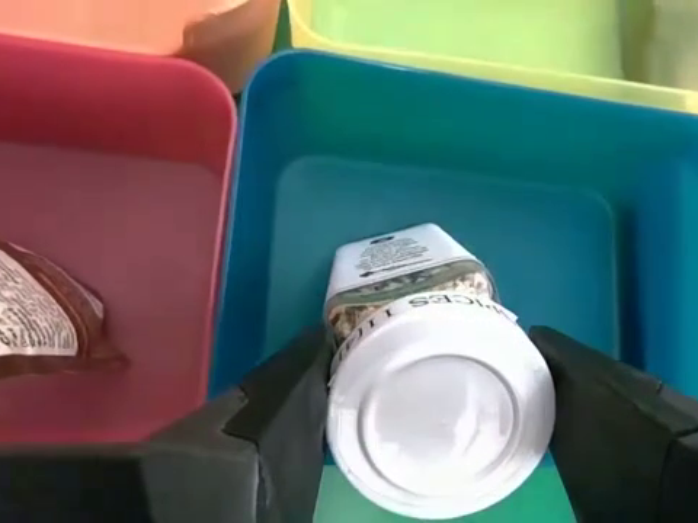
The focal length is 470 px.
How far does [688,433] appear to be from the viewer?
2.19 inches

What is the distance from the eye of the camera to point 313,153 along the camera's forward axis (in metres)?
0.21

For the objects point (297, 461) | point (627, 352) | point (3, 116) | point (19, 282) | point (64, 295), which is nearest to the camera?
point (297, 461)

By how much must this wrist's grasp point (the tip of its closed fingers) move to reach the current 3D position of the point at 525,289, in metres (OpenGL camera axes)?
(0.063, 0.006, -0.108)

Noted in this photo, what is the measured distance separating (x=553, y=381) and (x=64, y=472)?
7.8cm

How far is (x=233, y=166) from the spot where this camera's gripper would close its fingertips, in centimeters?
8.0

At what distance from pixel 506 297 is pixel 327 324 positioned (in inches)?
5.11

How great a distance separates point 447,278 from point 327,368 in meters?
0.03

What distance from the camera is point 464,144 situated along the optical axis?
19.5 centimetres

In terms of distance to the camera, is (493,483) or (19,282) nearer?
(493,483)

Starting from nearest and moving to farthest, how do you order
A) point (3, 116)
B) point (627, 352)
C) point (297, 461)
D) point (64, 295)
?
1. point (297, 461)
2. point (64, 295)
3. point (3, 116)
4. point (627, 352)

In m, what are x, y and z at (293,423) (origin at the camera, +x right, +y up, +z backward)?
(-0.009, -0.026, -0.076)

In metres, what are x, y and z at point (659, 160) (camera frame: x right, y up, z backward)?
(0.130, 0.042, -0.186)

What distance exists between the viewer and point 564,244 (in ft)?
0.73

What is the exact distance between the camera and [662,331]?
0.19m

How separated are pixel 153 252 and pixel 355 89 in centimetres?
10.5

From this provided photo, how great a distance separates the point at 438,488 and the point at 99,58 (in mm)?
149

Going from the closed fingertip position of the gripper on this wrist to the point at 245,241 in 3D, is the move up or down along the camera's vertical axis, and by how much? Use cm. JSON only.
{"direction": "up", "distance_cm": 2.6}

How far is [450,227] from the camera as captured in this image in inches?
8.56

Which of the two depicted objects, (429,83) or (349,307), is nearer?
(349,307)

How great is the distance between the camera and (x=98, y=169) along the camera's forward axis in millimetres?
203

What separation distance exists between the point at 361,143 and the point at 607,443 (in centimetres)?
15.6

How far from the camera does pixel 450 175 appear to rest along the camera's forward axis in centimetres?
21.9

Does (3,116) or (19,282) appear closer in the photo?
(19,282)

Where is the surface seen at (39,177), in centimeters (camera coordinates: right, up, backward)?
(-12.4, 3.4, -20.0)

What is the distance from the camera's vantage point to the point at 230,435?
6.1 centimetres

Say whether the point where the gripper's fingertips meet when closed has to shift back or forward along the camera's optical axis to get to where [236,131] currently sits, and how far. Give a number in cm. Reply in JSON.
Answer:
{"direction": "forward", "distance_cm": 3.7}
